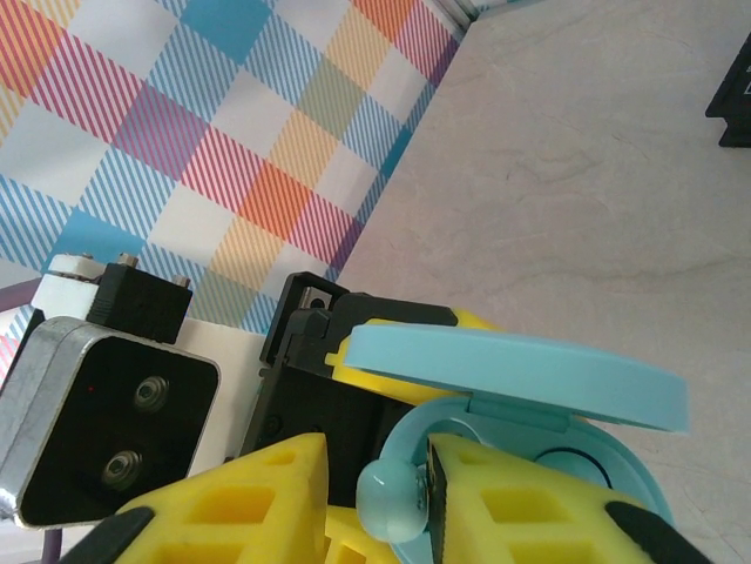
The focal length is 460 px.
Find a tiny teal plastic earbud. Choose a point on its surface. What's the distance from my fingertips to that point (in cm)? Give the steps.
Where the fingertips would meet: pixel (377, 457), depth ≈ 9.3 cm
Tiny teal plastic earbud: pixel (392, 492), depth ≈ 8.9 cm
Forward = object depth - fingertip depth = 8.9 - 9.3 = -0.4 cm
Right of the fingertips ≈ 0.3 cm
Down from the fingertips ≈ 0.5 cm
Distance = sqrt(forward^2 + right^2 + down^2) = sqrt((-0.4)^2 + 0.3^2 + 0.5^2) = 0.7 cm
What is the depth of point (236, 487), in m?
0.070
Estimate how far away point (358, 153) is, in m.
0.736
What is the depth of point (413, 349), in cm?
7.6
